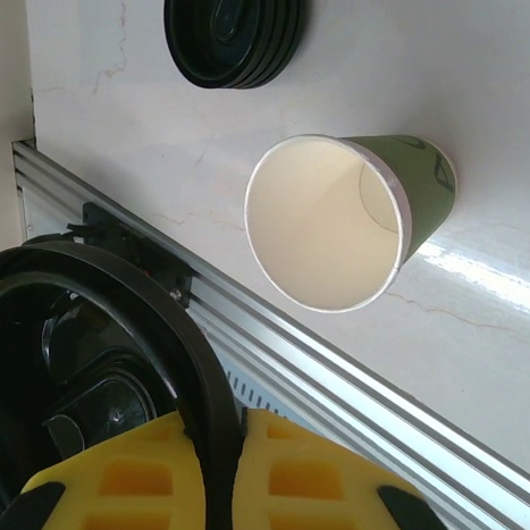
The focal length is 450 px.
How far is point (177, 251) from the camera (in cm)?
47.9
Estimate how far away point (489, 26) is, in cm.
22.9
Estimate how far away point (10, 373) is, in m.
0.132
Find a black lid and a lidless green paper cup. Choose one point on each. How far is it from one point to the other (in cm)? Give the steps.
Black lid: at (236, 44), depth ≈ 29.6 cm
Lidless green paper cup: at (341, 209), depth ≈ 29.0 cm
Difference across the image ≈ 13.0 cm
Depth difference = 29.6 - 29.0 = 0.6 cm
Total distance = √(difference across the image² + depth difference²) = √(13.0² + 0.6²) = 13.0 cm
